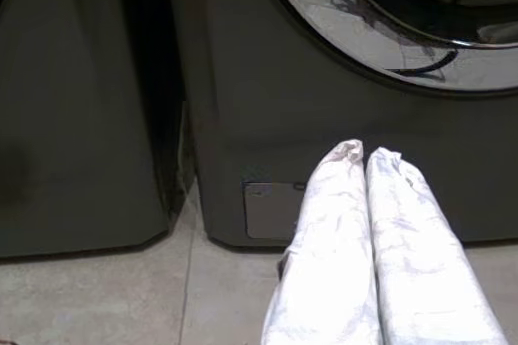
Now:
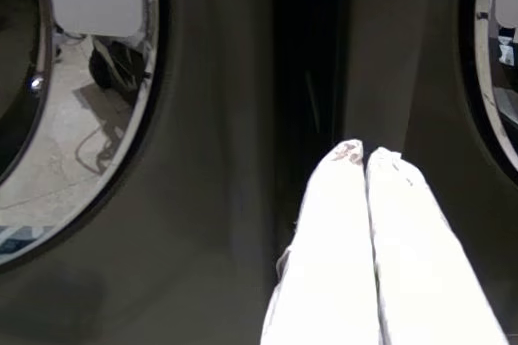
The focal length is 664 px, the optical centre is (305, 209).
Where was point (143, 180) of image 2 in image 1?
[14, 14]
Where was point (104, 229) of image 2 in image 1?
out of view
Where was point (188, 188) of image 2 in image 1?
[50, 24]
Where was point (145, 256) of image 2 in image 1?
[27, 86]
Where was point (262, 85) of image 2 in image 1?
out of view
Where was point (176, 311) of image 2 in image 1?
[61, 144]
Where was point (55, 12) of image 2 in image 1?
out of view
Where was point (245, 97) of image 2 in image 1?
out of view
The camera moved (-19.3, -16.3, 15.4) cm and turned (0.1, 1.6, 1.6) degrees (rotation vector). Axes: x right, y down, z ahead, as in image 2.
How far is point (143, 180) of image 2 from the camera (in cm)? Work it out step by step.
Same point in image 1: (14, 14)
Lens distortion: small
Without the rotation = (14, 14) rotated by (-0.1, -1.6, -1.6) degrees = (-14, 21)
Disparity in y = 21 - 180 = -159 px
Pixels from centre = 21 - 209 = -188 px
Depth = (focal length × move down - pixels from centre × move ahead) / disparity = (664 × (-16.3) - (-188) × 15.4) / (-159) = (-10823.2 - (-2895.2)) / (-159) = -7928 / (-159) = 49.9 cm
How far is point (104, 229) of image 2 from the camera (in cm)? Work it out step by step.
Same point in image 1: out of view, so can't triangulate
Estimated depth ≈ 52.7 cm
